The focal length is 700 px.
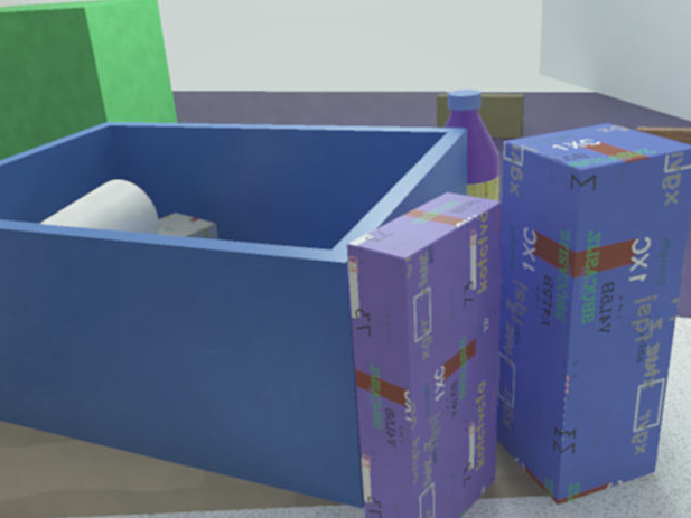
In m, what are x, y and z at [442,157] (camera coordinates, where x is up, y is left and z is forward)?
(0.080, -0.076, 0.556)

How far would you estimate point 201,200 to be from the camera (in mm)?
751

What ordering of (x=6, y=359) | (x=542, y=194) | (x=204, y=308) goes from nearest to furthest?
(x=542, y=194) < (x=204, y=308) < (x=6, y=359)

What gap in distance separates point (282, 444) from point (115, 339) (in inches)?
5.20

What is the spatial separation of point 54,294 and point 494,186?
15.83 inches

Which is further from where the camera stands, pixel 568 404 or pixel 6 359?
pixel 6 359

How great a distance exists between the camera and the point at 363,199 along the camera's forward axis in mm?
680

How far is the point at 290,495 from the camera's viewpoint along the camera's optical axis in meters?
0.459

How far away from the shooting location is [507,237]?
42.9cm

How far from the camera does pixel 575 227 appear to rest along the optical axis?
1.201 ft

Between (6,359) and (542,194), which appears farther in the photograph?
(6,359)

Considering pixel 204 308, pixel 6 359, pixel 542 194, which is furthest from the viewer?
pixel 6 359

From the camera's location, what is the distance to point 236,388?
443mm

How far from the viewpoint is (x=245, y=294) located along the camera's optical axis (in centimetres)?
41.0

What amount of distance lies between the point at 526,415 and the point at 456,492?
0.231ft

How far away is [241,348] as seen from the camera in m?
0.428

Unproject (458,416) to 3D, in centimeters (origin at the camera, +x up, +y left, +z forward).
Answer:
(-8.9, -6.4, 39.9)

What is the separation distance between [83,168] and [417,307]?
1.661 feet

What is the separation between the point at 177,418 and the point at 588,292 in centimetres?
27.7

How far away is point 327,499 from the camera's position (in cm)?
45.2

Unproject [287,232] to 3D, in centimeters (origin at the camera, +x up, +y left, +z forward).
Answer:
(2.8, 6.0, 72.7)

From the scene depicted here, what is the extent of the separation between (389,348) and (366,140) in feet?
1.118
